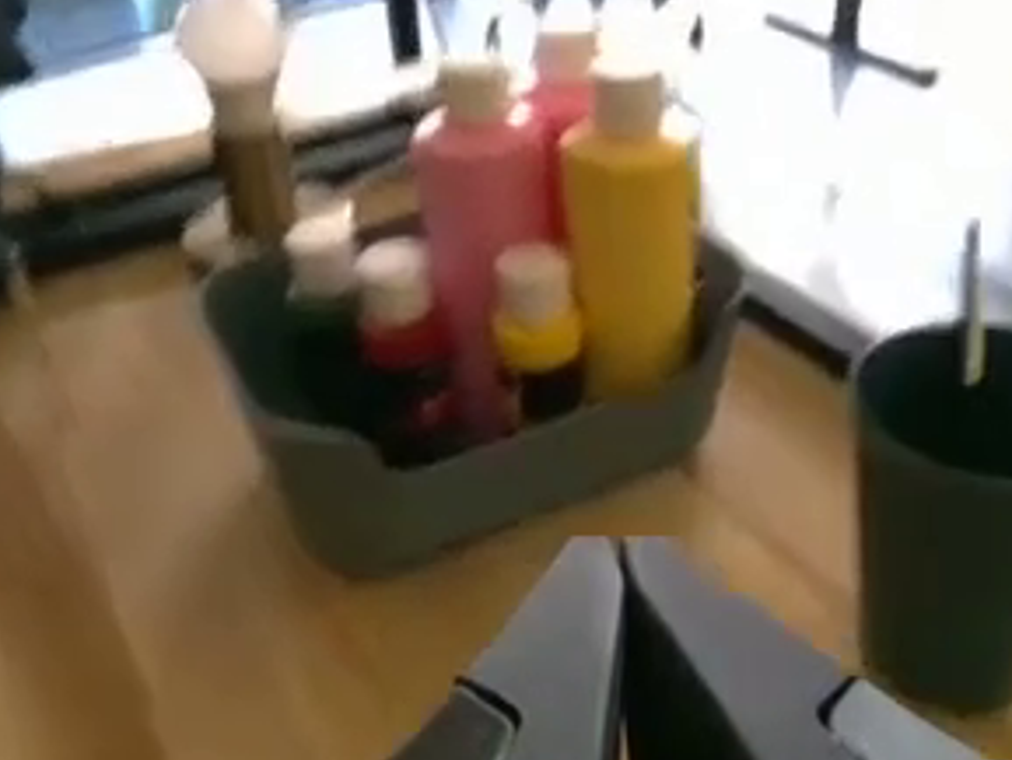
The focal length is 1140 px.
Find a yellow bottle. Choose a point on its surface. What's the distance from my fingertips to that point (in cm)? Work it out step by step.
Where the fingertips would meet: at (637, 574), depth ≈ 10.9 cm
Yellow bottle: at (632, 225), depth ≈ 41.6 cm
Ahead = object depth - fingertip depth = 41.6 - 10.9 = 30.7 cm
Right of the fingertips ≈ 2.8 cm
Down from the fingertips ≈ -7.5 cm
Total distance = √(ahead² + right² + down²) = √(30.7² + 2.8² + (-7.5)²) = 31.7 cm
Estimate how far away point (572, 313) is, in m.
0.43
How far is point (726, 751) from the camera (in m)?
0.07
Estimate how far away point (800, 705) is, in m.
0.07
